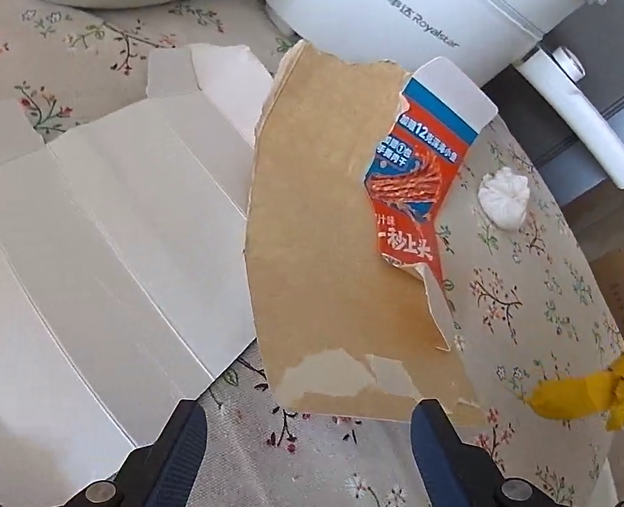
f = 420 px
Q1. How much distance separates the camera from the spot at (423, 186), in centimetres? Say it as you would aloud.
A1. Twenty-three centimetres.

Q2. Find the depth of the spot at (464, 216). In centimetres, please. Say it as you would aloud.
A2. Twenty-eight centimetres.

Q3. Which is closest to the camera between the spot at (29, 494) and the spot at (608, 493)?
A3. The spot at (29, 494).

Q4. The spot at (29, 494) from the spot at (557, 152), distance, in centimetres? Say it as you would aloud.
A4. Sixty-one centimetres.

